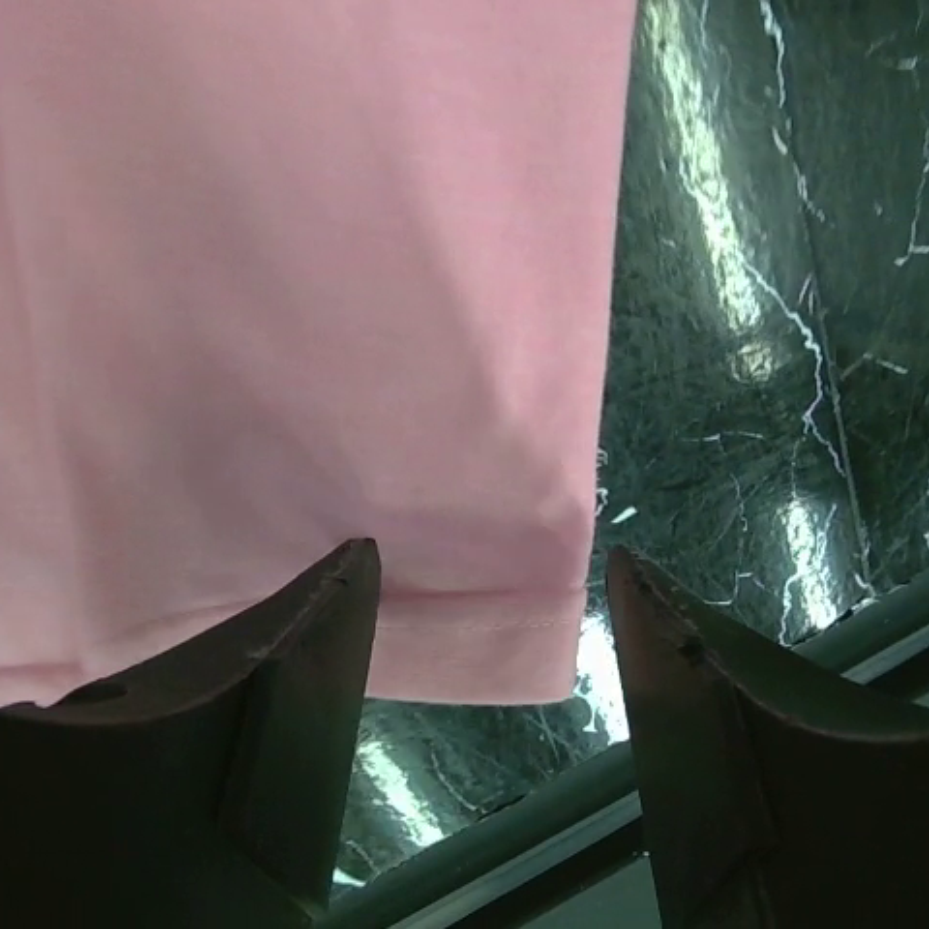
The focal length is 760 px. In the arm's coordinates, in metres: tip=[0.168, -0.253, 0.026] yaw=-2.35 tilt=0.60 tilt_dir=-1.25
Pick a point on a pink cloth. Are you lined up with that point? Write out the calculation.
Pink cloth: pixel (248, 271)
Going straight down, the gripper lands at: (473, 541)
Gap right in the picture ≈ -0.041 m
Gap up in the picture ≈ 0.056 m
Picture right, in the arm's axes = (cos(yaw), sin(yaw)) = (cos(-2.35), sin(-2.35)) = (-0.703, -0.711)
Picture up, in the arm's axes = (-sin(yaw), cos(yaw)) = (0.711, -0.703)
Move = gap right · picture right + gap up · picture up = -0.041 · (-0.703, -0.711) + 0.056 · (0.711, -0.703) = (0.069, -0.010) m
Target = tip + move = (0.168, -0.253) + (0.069, -0.010) = (0.237, -0.263) m
Distance to move = √(0.069² + (-0.010)²) = 0.070 m
Lined up (within 0.02 m)? 0.070 ≥ 0.02, so no
